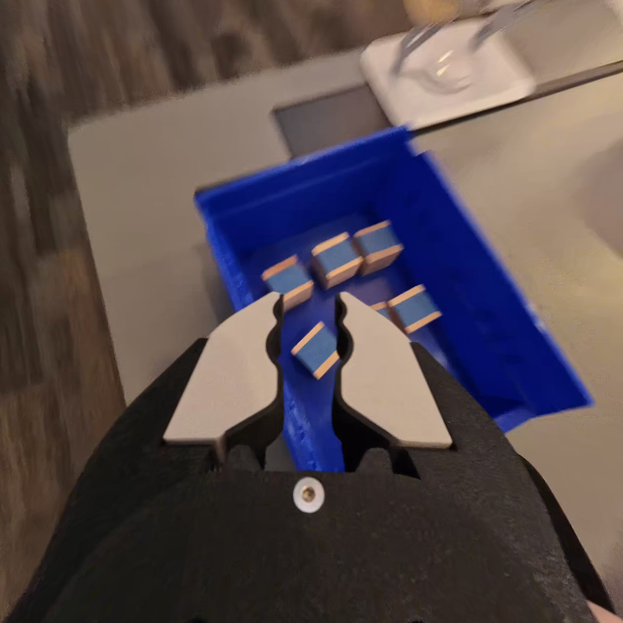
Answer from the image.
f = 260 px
Input: How much farther than pixel (458, 326) is pixel (215, 58) from the camera?
A: 1.092 m
B: 1.882 m
Output: A: 1.092 m
Input: how far away is pixel (189, 436) from the camera in this shot
A: 0.063 m
B: 0.135 m
C: 0.029 m
Output: A: 0.063 m
Input: Calculate the distance from pixel (212, 69) to pixel (122, 327).
A: 1.681 m
B: 5.588 m
C: 3.065 m
Output: A: 1.681 m
Input: How far does pixel (555, 377) lie from the point of view of this shot?
A: 0.147 m
B: 0.104 m
C: 0.207 m
D: 0.293 m
Output: C: 0.207 m
Input: Can you tell me which is farther away, pixel (472, 327) or pixel (212, 69)?
A: pixel (472, 327)
B: pixel (212, 69)
Output: B: pixel (212, 69)
Input: Could you tell me how far apart pixel (189, 436) and pixel (472, 327) really are?
A: 0.277 m
B: 0.418 m
Output: A: 0.277 m
